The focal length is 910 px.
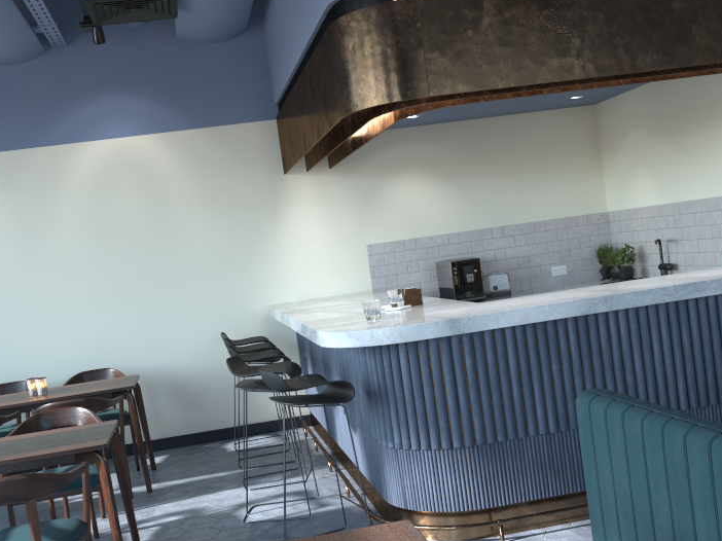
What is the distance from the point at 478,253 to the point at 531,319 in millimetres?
3782

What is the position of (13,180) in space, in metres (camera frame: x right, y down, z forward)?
(-2.89, -0.75, 7.47)

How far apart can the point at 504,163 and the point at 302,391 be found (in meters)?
2.72

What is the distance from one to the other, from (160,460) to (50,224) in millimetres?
2168

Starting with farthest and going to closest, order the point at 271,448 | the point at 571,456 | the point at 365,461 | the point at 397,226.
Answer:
the point at 397,226, the point at 271,448, the point at 365,461, the point at 571,456

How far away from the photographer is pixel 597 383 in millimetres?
4563

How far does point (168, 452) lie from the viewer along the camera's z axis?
24.9 feet

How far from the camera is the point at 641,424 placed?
2.54 meters

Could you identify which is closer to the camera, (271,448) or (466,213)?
(271,448)

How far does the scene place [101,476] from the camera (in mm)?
4199

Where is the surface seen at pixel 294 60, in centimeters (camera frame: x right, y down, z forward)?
(-46, -145, 633)

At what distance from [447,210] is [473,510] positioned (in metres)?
4.07

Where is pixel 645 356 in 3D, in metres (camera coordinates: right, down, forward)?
(1.41, 0.43, 4.61)

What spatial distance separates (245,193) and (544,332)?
12.9 feet

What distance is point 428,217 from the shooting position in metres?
8.14

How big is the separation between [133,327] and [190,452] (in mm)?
1162

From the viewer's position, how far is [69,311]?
7562 millimetres

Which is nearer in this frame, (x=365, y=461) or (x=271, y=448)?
(x=365, y=461)

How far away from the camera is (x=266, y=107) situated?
7865 mm

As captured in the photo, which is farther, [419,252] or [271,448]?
[419,252]

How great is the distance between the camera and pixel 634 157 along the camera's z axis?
7848mm

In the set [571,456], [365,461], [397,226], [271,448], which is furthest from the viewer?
[397,226]

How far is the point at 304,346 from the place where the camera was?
24.2 feet
